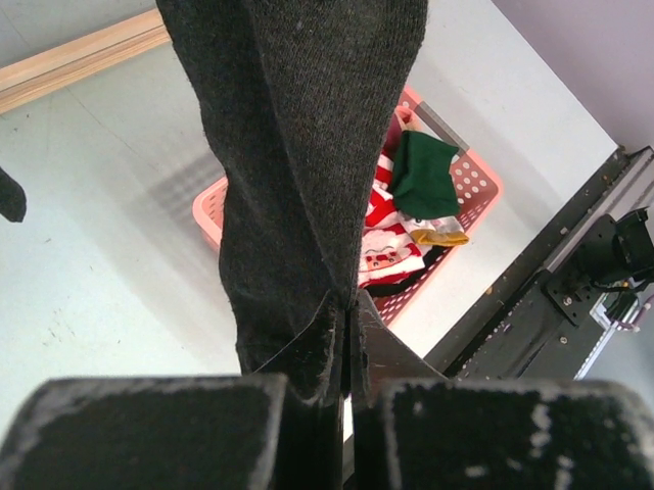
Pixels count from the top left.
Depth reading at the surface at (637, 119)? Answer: 29.2 inches
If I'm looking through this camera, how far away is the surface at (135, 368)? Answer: 16.3 inches
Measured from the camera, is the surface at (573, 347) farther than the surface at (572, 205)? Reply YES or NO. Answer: NO
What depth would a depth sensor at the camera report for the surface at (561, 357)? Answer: 21.5 inches
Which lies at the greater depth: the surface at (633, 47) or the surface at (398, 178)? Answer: the surface at (633, 47)
